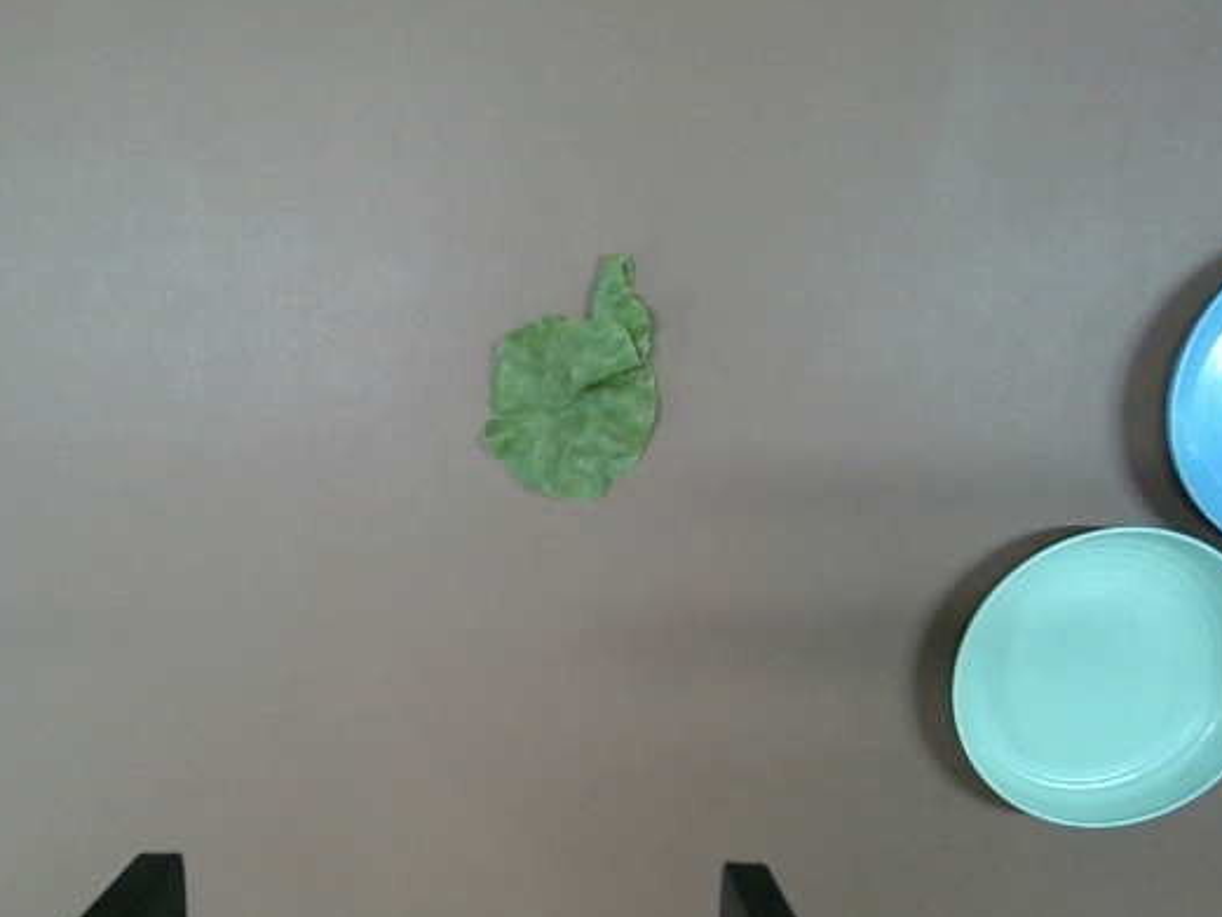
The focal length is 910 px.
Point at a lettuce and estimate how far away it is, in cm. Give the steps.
Position in the image: (573, 404)
Endpoints: (490, 364), (658, 386)
Size in pixels = sqrt((658 - 490)^2 + (386 - 364)^2) = 169 px
Actual size: about 10.5 cm
Distance from the camera = focal length * actual size / size in pixels = 910 * 10.5 / 169 = 56.5 cm
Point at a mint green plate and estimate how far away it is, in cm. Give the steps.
Position in the image: (1108, 678)
Endpoints: (1102, 531), (1102, 826)
Size in pixels = 826 - 531 = 295 px
Actual size: about 19.5 cm
Distance from the camera = focal length * actual size / size in pixels = 910 * 19.5 / 295 = 60.2 cm
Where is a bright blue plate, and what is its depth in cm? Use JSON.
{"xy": [1220, 411], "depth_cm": 55.3}
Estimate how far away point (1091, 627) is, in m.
0.58
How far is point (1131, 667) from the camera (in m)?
0.58
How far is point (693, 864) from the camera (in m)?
0.63
